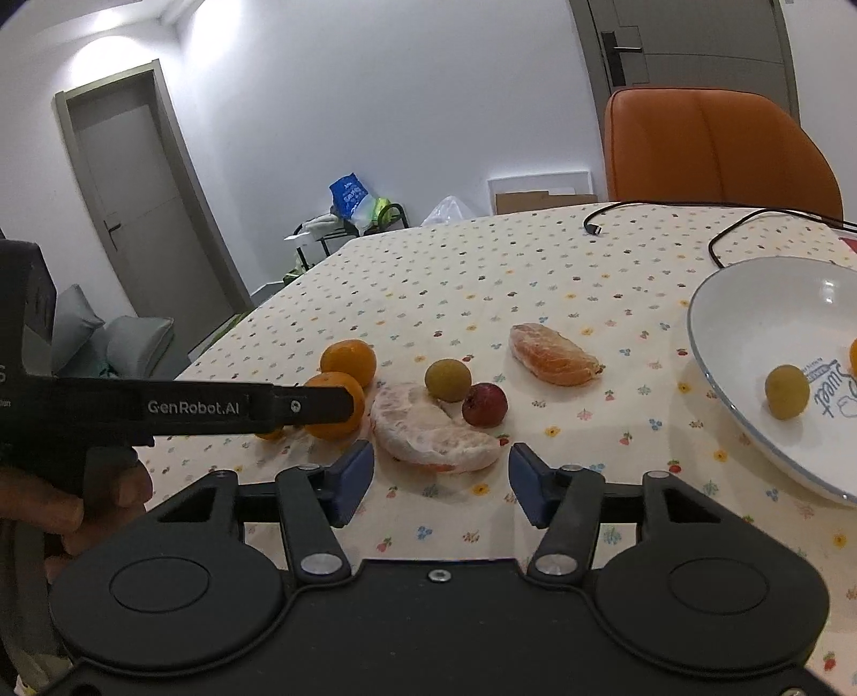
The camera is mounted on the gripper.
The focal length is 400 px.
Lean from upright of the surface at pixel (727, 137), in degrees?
20
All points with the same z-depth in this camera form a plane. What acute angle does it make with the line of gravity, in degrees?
32
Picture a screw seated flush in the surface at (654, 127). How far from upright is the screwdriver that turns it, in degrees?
62
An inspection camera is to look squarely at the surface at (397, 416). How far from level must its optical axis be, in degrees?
72
